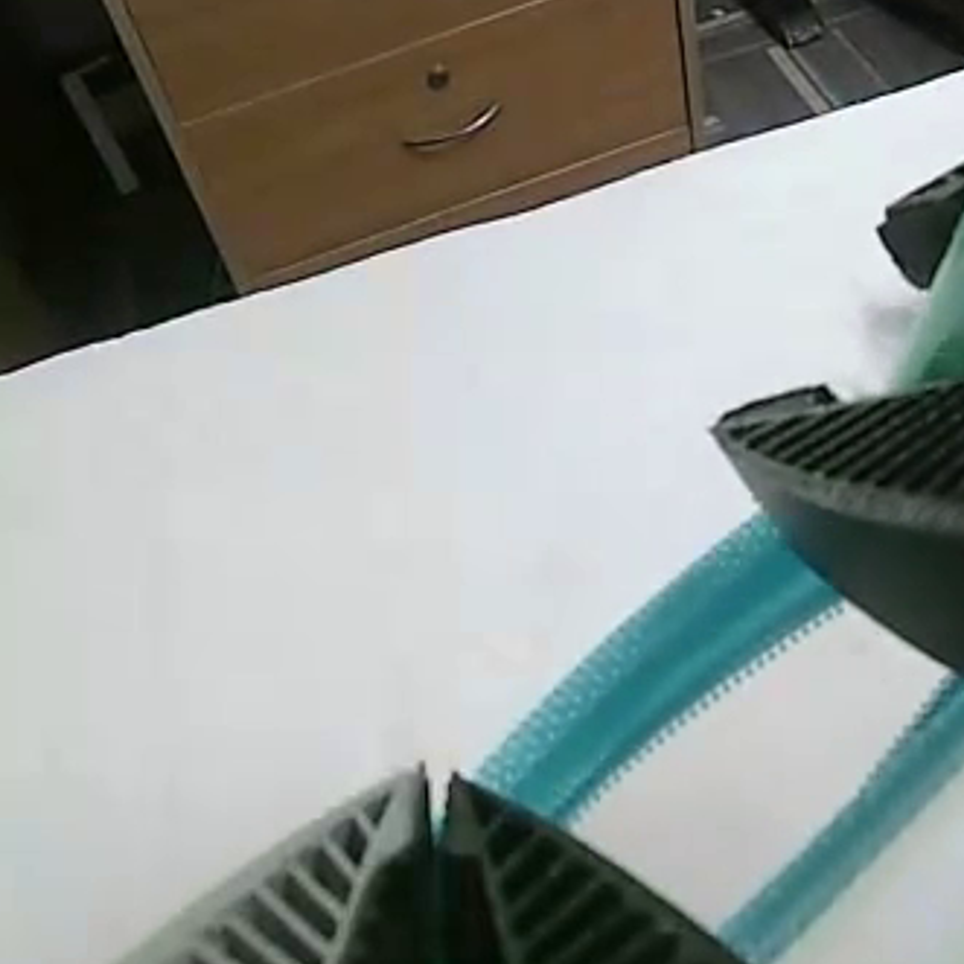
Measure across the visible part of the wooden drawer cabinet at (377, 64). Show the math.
True span ~ 68.4 cm
Edge pixels: (135, 64), (688, 64)
Apparent span = 688 - 135 = 553 px
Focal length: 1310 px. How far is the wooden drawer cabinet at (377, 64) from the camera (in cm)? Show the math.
Depth = focal length * true span / apparent span = 1310 * 68.4 / 553 = 162.0 cm
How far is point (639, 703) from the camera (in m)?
0.157
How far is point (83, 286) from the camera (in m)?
2.414
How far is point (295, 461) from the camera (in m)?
0.570
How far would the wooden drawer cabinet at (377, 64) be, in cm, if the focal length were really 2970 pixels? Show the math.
Depth = focal length * true span / apparent span = 2970 * 68.4 / 553 = 367.4 cm
